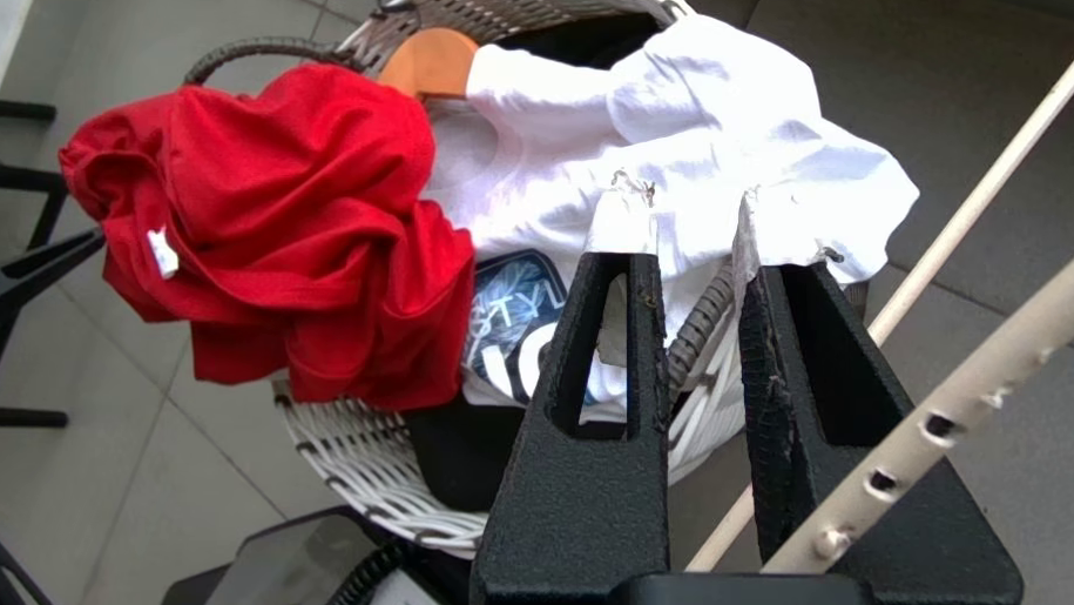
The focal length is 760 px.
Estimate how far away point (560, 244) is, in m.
0.393
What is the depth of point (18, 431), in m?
1.285
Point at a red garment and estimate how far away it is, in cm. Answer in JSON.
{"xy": [317, 287], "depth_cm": 37.9}
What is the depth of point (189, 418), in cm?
106.5
